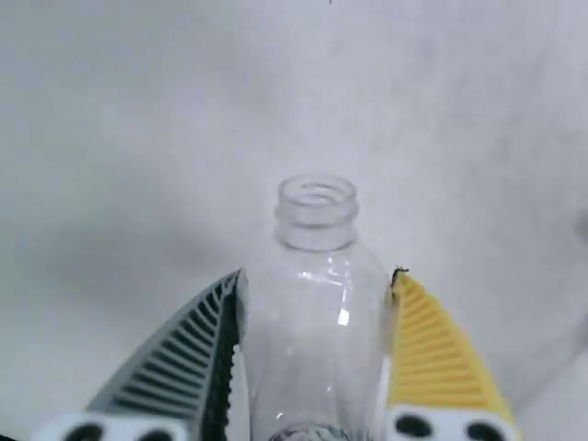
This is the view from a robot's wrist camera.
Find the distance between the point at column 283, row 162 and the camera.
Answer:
193 mm
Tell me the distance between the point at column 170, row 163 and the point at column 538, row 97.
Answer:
167 mm
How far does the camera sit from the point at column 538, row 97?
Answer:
182 mm
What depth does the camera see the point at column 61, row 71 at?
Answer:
185 mm
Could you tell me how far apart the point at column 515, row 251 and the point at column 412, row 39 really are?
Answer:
111 mm
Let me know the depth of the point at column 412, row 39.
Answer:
177 mm
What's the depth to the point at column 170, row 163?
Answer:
194 mm
